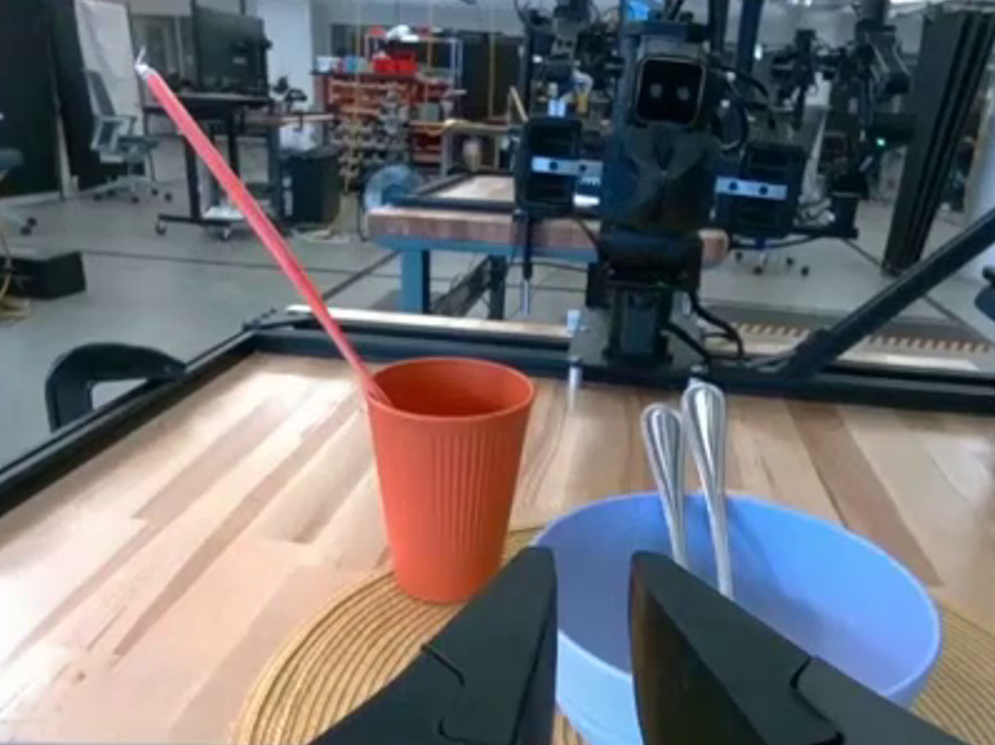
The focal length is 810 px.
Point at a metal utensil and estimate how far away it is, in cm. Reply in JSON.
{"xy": [703, 396], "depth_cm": 40.4}
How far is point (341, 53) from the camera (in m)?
5.08
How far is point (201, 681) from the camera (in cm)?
36.4
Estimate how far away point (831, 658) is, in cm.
33.0
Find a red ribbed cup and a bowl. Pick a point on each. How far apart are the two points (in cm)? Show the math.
Red ribbed cup: at (441, 493), depth ≈ 38.8 cm
Bowl: at (818, 583), depth ≈ 35.6 cm
Offset across the image ≈ 17.4 cm
Depth offset = 38.8 - 35.6 = 3.2 cm
Straight-line distance = √(offset across the image² + depth offset²) = √(17.4² + 3.2²) = 17.7 cm
